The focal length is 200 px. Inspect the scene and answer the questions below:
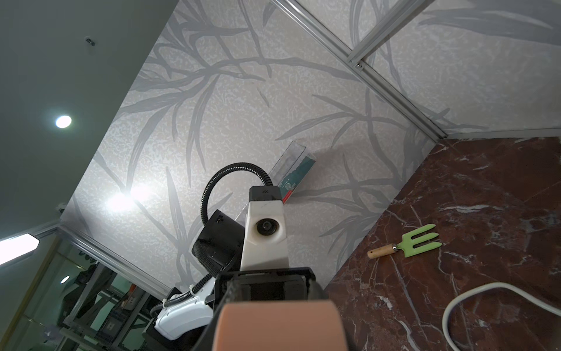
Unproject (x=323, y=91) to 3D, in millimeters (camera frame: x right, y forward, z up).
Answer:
(166, 670, 270)

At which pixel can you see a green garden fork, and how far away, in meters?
(419, 240), 0.507 meters

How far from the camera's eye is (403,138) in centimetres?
69.3

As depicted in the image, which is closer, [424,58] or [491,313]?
[491,313]

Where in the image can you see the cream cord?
[454, 304]

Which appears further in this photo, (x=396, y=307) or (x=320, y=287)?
(x=396, y=307)

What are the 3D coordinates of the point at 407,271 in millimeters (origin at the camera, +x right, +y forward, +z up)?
(334, 491, -222)

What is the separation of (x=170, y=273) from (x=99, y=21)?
190.9 centimetres

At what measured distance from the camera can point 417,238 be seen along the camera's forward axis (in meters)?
0.514

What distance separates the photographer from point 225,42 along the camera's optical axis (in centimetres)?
64.7

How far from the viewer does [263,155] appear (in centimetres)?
70.2

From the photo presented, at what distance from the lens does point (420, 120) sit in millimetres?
658

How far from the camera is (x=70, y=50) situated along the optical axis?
1441 millimetres

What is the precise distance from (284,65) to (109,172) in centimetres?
71.6

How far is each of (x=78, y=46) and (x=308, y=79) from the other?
1875 mm

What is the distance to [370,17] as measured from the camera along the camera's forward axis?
48.3 centimetres

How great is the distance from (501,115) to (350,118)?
356mm

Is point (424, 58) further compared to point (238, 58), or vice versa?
point (238, 58)

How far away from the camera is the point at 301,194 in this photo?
0.725 metres
